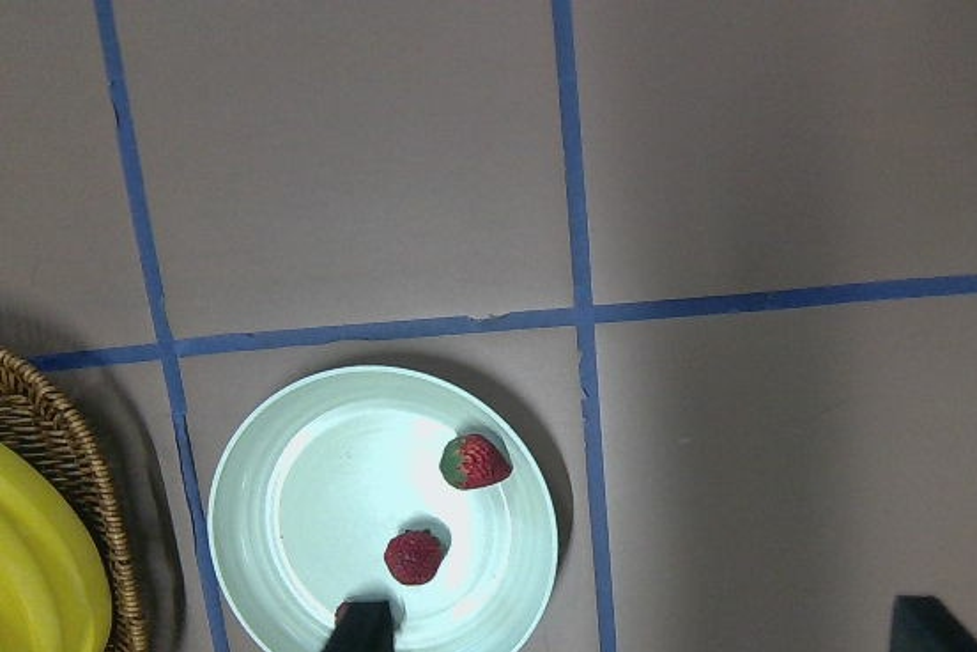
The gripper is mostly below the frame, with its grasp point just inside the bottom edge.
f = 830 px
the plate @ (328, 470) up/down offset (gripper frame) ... Down: 5 centimetres.
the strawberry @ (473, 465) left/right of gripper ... Left.
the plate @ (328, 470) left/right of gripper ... Left.
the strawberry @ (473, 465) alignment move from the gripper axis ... Left: 7 centimetres; down: 4 centimetres.
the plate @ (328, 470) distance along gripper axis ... 30 centimetres.
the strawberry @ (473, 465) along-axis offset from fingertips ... 28 centimetres.
